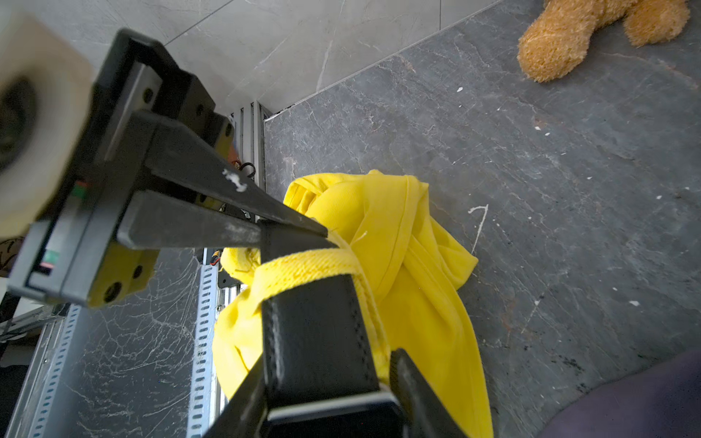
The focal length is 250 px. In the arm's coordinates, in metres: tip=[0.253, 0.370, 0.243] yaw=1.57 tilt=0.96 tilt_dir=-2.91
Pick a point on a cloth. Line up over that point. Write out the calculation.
Cloth: pixel (410, 265)
Spot straight below the gripper: (339, 359)
Gap right in the image ≈ 0.025 m
Gap up in the image ≈ 0.086 m
Image right, in the arm's axes = (cos(yaw), sin(yaw)) = (cos(1.57), sin(1.57)) = (0.001, 1.000)
Image up, in the arm's axes = (-sin(yaw), cos(yaw)) = (-1.000, 0.001)
Move = gap right * image right + gap up * image up = 0.025 * (0.001, 1.000) + 0.086 * (-1.000, 0.001) = (-0.086, 0.025) m
New position = tip + move = (0.253, 0.370) + (-0.086, 0.025) = (0.167, 0.395) m
Distance to move = sqrt((-0.086)^2 + 0.025^2) = 0.090 m
Lined up already (within 0.02 m)? 0.090 >= 0.02, so no
